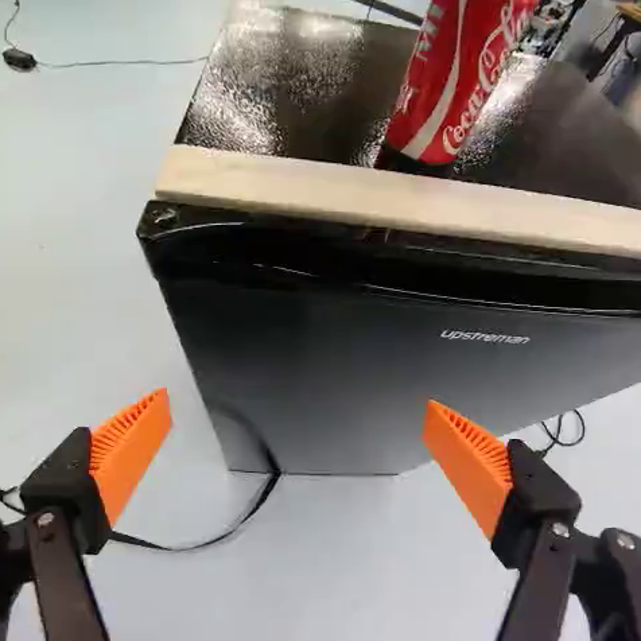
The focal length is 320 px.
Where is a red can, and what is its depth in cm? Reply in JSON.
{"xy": [471, 31], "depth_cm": 17.1}
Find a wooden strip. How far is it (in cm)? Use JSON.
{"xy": [199, 177], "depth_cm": 21.4}
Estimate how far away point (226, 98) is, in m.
0.274
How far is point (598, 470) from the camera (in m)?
0.991
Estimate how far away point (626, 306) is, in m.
0.223
